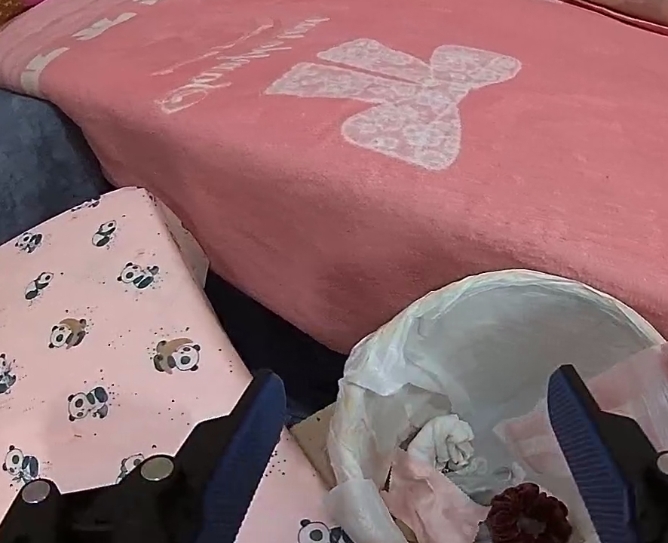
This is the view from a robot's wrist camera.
Operator: camera distance: pixel (362,396) less than pixel (483,308)?
Robot: yes
Operator: camera distance: pixel (189,421) less than pixel (614,228)?
Robot: yes
Operator: camera distance: pixel (163,451) less than pixel (75,70)?
Robot: yes
Operator: Now find how far pixel (189,421) is from pixel (235,228).
Robot: They're about 250mm apart.
Operator: Give me the depth of pixel (235,228).
Robot: It's about 480mm away.
